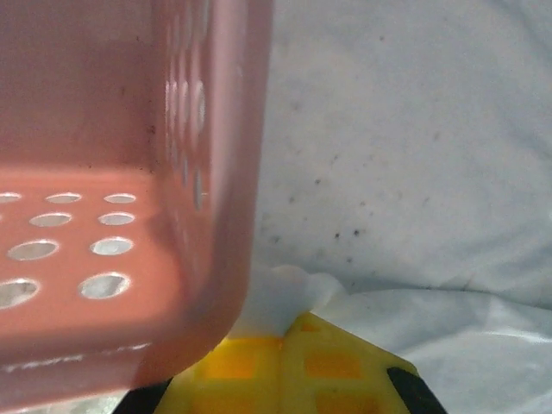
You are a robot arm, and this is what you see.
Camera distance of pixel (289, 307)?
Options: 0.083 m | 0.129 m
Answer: 0.083 m
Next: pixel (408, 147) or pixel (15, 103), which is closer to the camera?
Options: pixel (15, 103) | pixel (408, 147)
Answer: pixel (15, 103)
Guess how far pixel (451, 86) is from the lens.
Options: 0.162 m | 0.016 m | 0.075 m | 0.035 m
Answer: 0.162 m
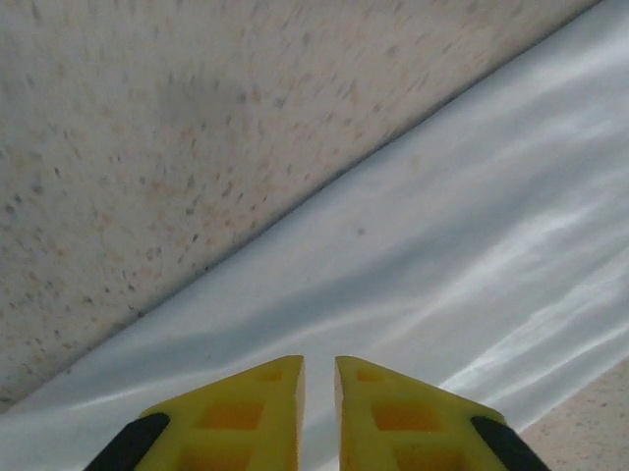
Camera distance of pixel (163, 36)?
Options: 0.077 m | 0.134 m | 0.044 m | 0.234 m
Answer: 0.134 m
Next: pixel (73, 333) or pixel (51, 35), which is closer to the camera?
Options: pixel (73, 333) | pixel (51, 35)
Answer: pixel (51, 35)
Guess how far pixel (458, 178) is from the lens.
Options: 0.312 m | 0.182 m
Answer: 0.182 m
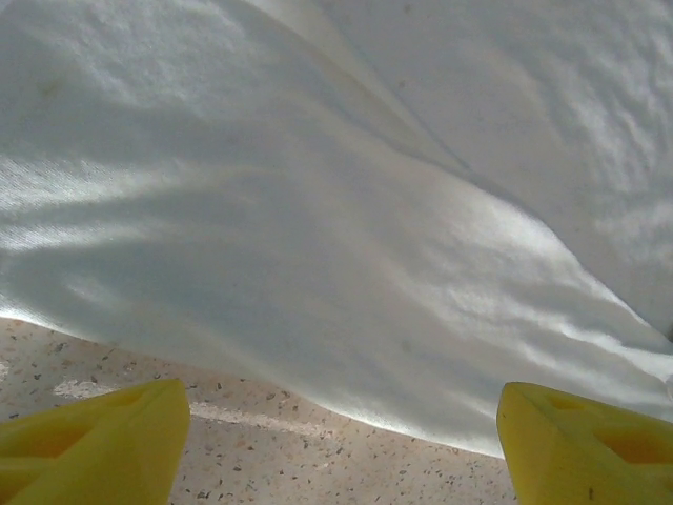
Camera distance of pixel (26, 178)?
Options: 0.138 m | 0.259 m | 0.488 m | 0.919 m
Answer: 0.138 m
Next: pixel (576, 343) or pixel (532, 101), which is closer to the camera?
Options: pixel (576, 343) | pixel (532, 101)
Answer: pixel (532, 101)
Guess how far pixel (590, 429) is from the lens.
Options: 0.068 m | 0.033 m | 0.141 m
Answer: 0.068 m
